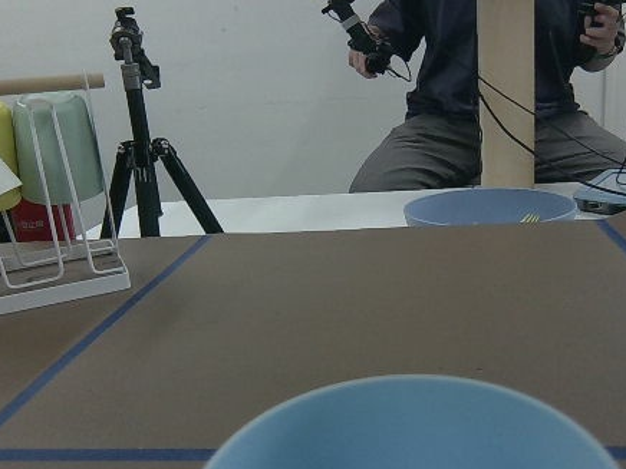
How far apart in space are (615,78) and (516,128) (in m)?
1.404

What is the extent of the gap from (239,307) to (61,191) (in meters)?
0.198

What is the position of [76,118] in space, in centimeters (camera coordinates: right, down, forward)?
(-19.7, -9.7, 57.4)

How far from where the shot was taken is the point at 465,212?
2.763 feet

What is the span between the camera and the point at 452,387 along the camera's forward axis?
0.701 feet

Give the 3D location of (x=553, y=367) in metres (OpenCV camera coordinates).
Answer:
(0.134, 0.075, 0.364)

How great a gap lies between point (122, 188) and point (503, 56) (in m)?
0.702

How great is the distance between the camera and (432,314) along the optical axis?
453 mm

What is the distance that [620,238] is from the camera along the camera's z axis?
57.9 centimetres

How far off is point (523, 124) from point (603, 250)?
2.267ft

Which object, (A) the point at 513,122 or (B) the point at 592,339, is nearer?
(B) the point at 592,339

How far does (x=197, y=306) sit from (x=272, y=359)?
4.76 inches

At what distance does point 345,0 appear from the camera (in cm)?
131.1

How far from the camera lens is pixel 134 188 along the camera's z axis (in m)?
0.928

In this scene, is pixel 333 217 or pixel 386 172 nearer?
pixel 333 217

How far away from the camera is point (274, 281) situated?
1.808 feet

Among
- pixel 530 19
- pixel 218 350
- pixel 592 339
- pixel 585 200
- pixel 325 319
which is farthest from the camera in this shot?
pixel 530 19

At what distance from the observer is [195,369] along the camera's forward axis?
0.407 meters

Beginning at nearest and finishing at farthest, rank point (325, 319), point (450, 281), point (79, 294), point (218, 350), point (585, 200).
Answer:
point (218, 350), point (325, 319), point (450, 281), point (79, 294), point (585, 200)

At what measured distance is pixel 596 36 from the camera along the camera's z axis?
133.9 centimetres

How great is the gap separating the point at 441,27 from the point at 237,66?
1.102 meters

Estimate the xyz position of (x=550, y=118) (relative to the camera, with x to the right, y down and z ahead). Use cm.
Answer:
(54.9, -26.9, 151.7)

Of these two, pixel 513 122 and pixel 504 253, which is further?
pixel 513 122
